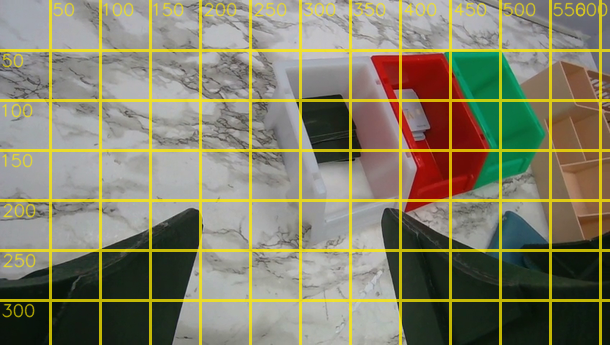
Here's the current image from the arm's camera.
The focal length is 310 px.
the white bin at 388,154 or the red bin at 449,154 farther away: red bin
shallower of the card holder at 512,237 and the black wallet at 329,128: black wallet
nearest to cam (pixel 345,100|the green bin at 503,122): pixel 345,100
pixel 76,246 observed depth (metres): 0.268
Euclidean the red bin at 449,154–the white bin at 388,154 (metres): 0.124
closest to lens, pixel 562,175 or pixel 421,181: pixel 421,181
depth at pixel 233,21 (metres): 0.402
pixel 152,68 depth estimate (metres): 0.343
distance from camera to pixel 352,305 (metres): 0.337
